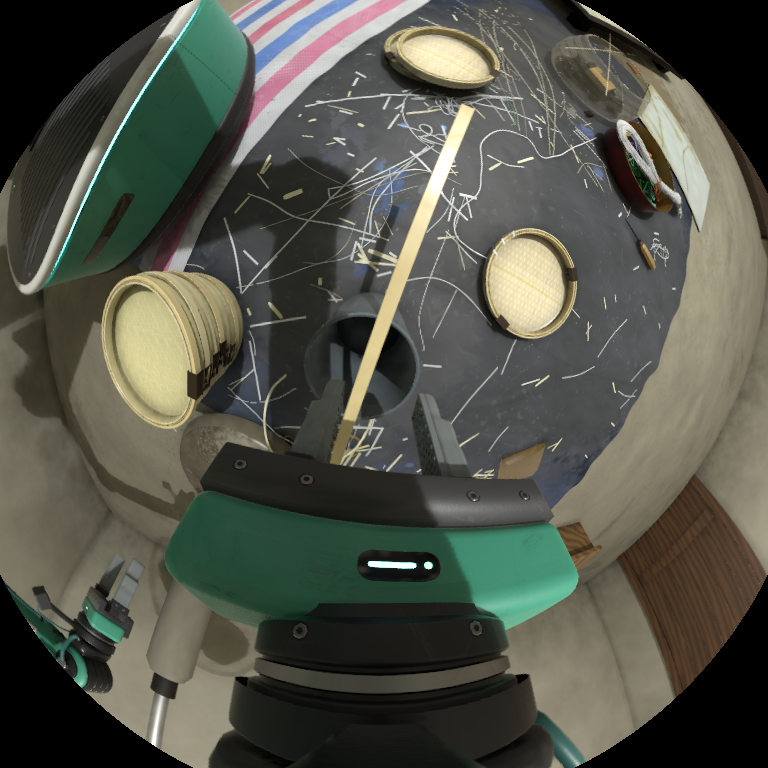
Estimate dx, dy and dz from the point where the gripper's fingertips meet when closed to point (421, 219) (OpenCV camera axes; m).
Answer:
(0.033, -0.144, 0.014)

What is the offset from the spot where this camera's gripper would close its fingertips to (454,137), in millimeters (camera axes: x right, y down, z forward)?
(63, -220, -22)

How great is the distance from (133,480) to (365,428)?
0.998 metres

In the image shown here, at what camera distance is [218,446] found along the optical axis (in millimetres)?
461

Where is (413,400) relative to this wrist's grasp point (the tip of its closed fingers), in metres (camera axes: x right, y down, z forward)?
(0.057, 0.020, 0.307)

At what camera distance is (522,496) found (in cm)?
7.3

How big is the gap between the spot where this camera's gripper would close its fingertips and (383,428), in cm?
34.1

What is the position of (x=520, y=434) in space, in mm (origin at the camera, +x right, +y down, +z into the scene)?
(305, 113, 515)

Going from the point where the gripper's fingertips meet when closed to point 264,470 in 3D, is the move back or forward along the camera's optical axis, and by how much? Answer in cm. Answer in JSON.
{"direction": "back", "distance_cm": 9.8}

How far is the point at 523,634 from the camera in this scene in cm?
99.2

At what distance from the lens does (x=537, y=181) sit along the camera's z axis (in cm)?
29.2

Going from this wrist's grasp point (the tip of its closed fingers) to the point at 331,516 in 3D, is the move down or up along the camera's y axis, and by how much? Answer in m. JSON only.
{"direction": "down", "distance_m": 0.023}

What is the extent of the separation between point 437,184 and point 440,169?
0.050ft

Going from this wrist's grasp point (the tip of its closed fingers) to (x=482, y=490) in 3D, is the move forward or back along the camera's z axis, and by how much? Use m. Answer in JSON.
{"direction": "back", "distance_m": 0.090}

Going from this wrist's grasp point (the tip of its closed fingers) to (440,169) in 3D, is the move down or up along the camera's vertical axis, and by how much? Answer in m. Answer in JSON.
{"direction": "up", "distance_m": 0.187}

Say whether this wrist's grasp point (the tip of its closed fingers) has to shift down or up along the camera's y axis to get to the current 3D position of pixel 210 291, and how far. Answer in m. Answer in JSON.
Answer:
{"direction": "up", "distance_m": 0.133}

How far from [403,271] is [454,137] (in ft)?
0.450

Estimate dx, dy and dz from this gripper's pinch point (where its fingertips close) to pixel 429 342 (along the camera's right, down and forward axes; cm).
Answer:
(7.9, -8.0, 26.0)

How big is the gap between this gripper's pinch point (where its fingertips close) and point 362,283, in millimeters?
274

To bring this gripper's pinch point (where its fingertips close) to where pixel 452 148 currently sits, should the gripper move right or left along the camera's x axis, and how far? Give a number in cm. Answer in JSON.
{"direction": "right", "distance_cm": 6.1}
